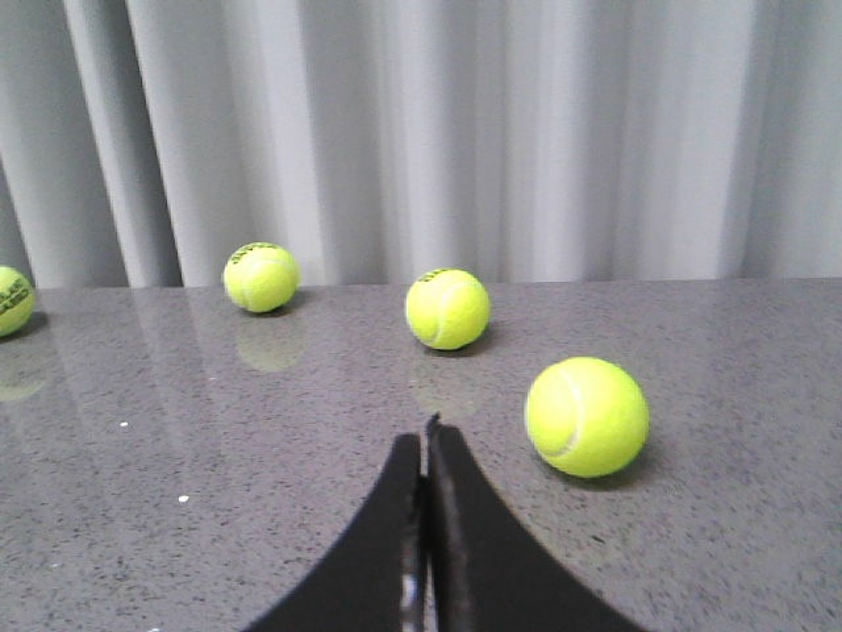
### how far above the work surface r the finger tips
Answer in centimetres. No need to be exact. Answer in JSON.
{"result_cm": 17}

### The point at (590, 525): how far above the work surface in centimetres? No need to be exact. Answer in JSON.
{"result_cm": 0}

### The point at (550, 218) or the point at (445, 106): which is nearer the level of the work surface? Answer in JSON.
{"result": "point at (550, 218)"}

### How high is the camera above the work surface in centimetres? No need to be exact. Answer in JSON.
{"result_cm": 24}

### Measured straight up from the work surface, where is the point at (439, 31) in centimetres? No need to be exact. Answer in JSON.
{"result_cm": 24}

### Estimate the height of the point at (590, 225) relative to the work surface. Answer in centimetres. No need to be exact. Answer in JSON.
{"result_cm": 5}

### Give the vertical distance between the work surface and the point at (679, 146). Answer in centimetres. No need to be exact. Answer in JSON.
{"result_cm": 12}

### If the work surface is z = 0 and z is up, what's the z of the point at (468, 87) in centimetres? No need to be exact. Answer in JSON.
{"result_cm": 19}

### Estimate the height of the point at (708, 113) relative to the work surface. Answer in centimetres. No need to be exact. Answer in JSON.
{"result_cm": 15}

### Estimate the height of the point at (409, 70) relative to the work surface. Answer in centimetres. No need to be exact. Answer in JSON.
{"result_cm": 21}

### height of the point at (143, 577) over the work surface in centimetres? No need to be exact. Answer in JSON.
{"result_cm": 0}

